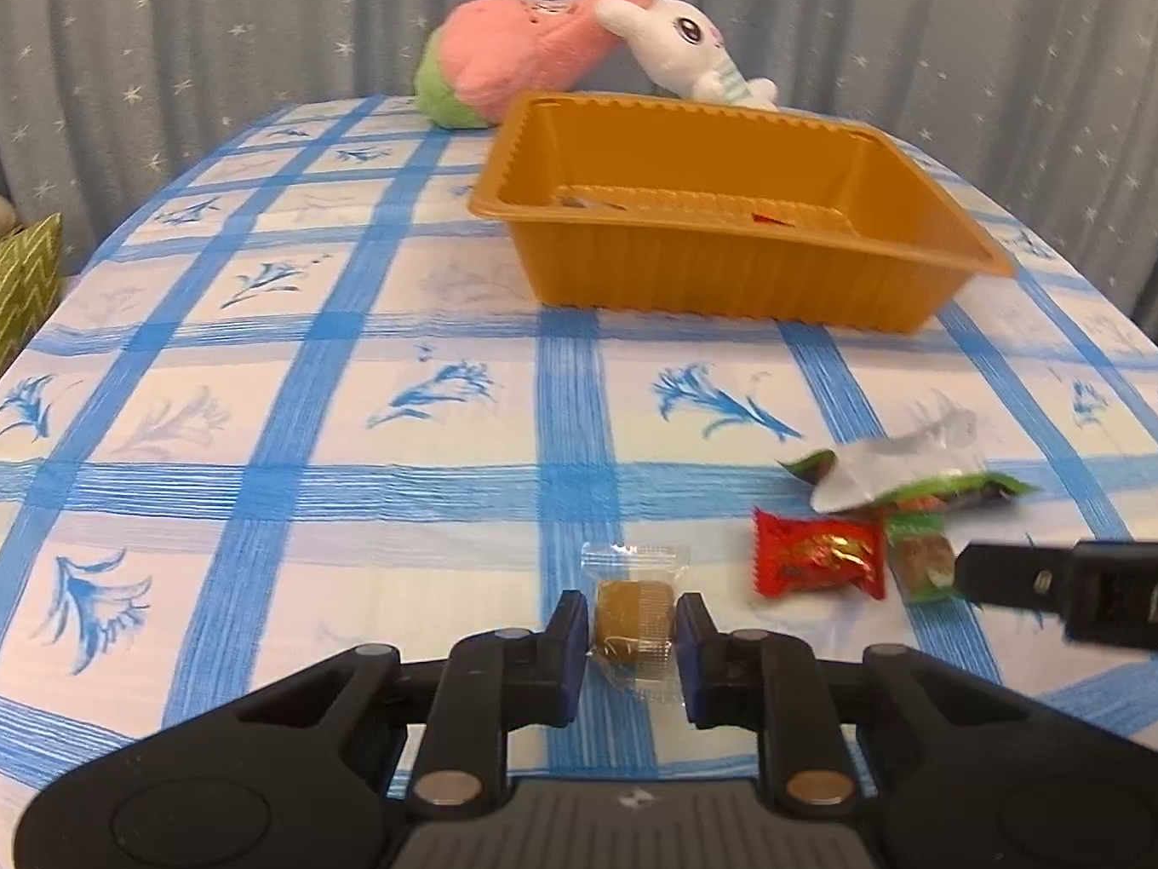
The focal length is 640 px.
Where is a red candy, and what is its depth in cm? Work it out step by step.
Pixel: (818, 565)
Opposite edges: (819, 517), (819, 591)
Size in the image = 591 - 517 = 74 px
Physical size ≈ 2.4 cm
Depth = focal length * physical size / size in the image = 640 * 2.4 / 74 = 20.8 cm
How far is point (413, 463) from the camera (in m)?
0.224
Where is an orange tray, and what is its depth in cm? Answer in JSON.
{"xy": [712, 271], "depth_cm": 28.9}
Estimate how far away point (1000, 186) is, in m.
0.929
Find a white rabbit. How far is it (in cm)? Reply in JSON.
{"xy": [690, 45], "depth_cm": 46.7}
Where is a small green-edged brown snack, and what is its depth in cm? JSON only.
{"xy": [920, 561], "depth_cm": 19.5}
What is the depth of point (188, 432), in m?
0.220
